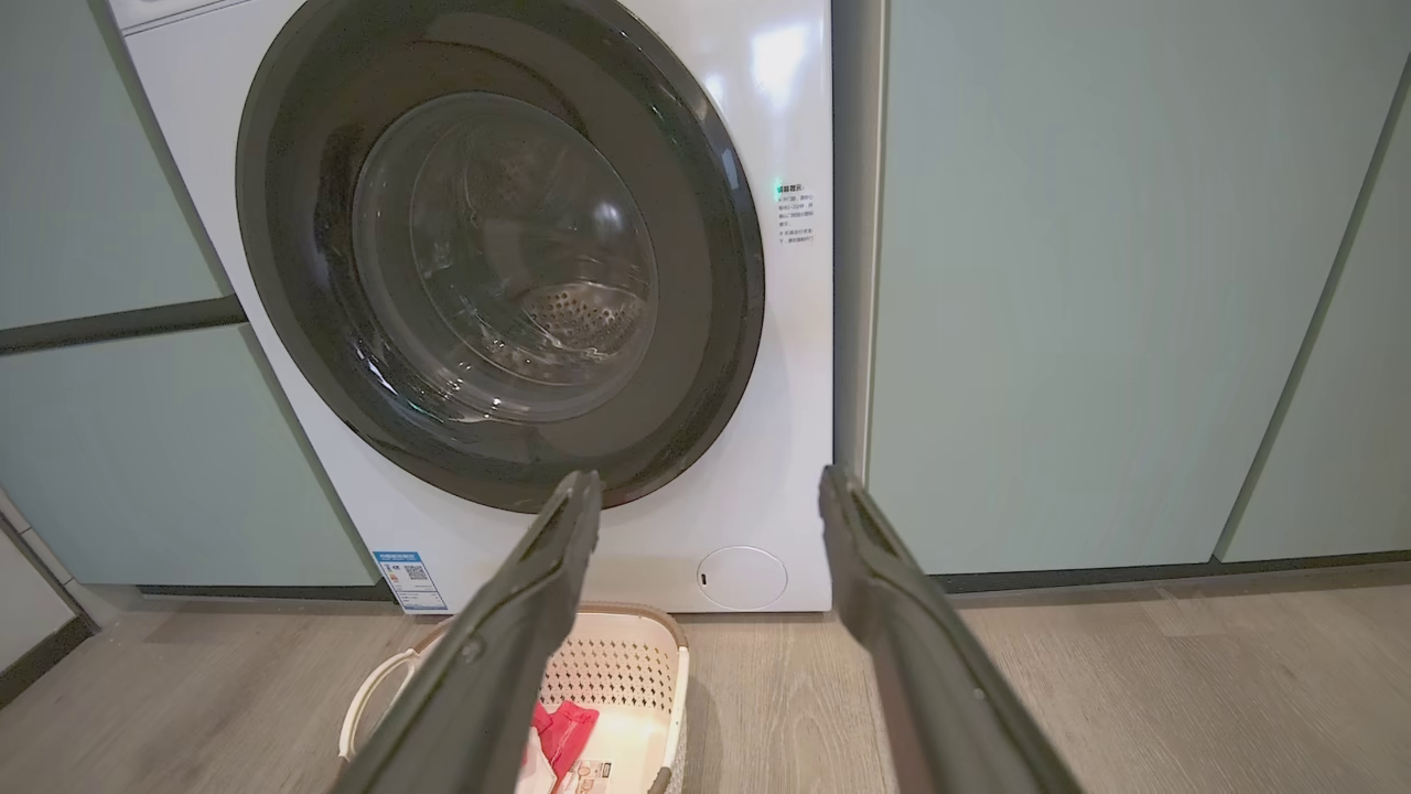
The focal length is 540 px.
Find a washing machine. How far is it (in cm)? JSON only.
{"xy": [507, 180], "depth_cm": 47.6}
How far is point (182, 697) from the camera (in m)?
0.709
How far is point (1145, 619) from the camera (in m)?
0.656
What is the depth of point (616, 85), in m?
0.394
